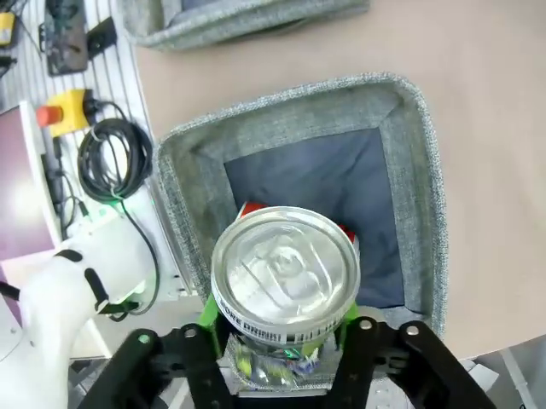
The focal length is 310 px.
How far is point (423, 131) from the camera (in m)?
0.199
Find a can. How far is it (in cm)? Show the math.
Location: (285, 285)
Opposite edges: (212, 277), (359, 277)
Size in the image = 359 - 212 = 147 px
Real size: about 5.5 cm
Depth = focal length * real size / size in the image = 310 * 5.5 / 147 = 11.6 cm
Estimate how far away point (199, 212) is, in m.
0.292
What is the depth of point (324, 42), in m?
0.261
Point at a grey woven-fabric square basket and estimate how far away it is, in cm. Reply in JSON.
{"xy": [381, 102], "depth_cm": 25.6}
